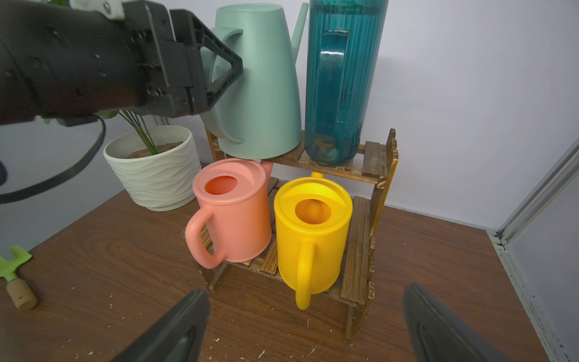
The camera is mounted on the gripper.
Input: Out of the yellow can and the handle seen at (308, 246), which is closer to the end effector?
Output: The handle is nearest.
